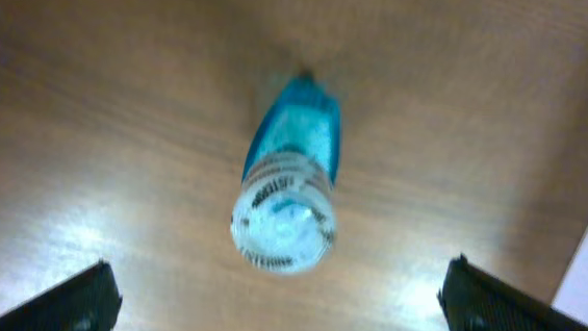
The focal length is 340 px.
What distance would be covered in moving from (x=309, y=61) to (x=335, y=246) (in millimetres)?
154

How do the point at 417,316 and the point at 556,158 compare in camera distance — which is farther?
the point at 417,316

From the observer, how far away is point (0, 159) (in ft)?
0.921

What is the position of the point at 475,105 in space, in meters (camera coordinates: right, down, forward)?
(0.137, -0.045, 0.258)

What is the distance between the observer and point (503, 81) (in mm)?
253

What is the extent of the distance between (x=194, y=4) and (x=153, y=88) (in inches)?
2.79

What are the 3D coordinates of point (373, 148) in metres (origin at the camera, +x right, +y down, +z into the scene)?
(0.062, -0.014, 0.269)

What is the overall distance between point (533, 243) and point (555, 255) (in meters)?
0.023

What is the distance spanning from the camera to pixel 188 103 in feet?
0.863

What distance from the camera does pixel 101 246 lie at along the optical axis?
301mm

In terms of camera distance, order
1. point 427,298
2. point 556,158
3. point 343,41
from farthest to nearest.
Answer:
point 427,298 → point 556,158 → point 343,41

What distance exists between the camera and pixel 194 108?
0.264 meters

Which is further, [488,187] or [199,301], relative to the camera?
[199,301]

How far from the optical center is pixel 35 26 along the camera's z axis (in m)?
0.249

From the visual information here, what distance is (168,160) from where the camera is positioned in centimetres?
27.7

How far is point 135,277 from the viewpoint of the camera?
309mm

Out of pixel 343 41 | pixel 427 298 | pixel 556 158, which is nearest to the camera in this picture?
pixel 343 41

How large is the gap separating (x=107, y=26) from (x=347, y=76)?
185 mm

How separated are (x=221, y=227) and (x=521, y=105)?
25.7cm

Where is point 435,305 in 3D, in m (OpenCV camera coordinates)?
(0.127, 0.126, 0.308)

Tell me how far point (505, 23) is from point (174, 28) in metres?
0.240

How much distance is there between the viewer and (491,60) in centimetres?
24.9

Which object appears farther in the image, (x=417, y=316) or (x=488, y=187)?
(x=417, y=316)
